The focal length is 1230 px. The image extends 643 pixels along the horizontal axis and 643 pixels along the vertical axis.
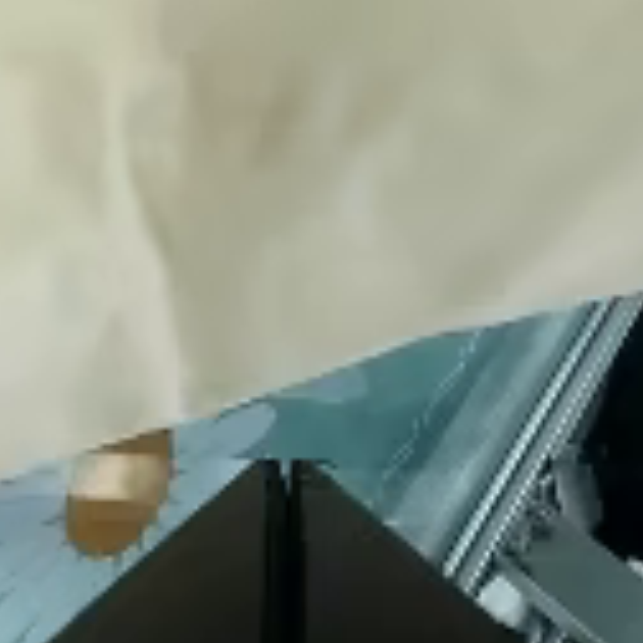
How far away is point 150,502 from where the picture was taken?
31.8 centimetres

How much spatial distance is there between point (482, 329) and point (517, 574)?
0.344 ft

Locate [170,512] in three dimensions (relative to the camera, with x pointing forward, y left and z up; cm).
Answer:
(32.7, 4.0, -5.1)

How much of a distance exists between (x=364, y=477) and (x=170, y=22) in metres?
0.18

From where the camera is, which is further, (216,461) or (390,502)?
(390,502)

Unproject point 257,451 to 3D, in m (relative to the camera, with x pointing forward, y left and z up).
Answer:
(0.356, 0.018, -0.038)

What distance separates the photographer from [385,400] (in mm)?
411

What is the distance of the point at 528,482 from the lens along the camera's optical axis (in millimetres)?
506

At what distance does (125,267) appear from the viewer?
284mm

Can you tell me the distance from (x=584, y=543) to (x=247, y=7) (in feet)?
0.97

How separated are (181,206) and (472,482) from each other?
0.743 ft

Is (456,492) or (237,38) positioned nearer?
(237,38)

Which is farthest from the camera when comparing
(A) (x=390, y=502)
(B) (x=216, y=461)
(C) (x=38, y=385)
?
(A) (x=390, y=502)

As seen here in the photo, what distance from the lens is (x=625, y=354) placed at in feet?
1.80

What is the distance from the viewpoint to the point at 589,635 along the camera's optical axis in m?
0.47

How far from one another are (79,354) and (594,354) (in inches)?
12.20

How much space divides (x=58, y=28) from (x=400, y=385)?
0.20 metres

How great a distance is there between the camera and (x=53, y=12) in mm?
252

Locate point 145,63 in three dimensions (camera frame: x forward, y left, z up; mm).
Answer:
(277, 40, 58)

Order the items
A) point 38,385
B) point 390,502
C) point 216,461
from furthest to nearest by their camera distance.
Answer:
point 390,502
point 216,461
point 38,385

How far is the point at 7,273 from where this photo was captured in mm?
257

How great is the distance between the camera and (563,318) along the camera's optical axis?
523mm
